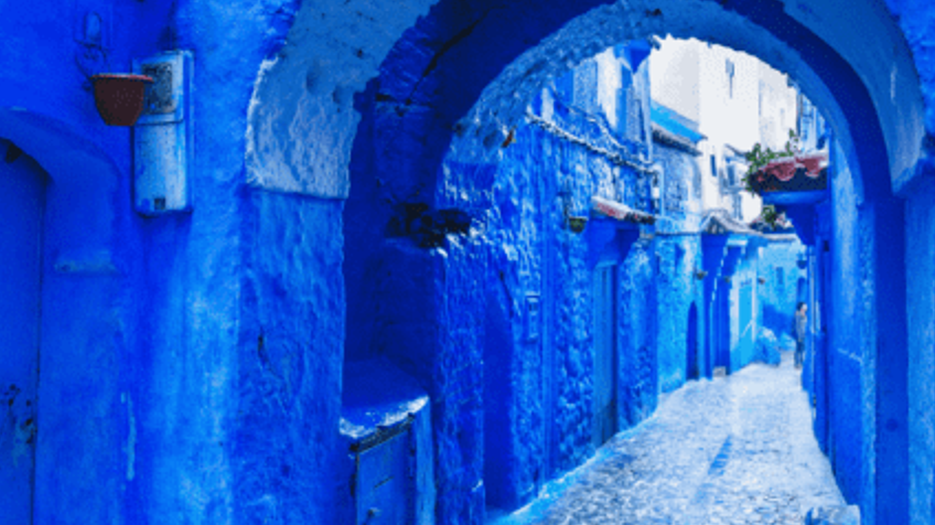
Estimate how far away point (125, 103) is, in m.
3.03
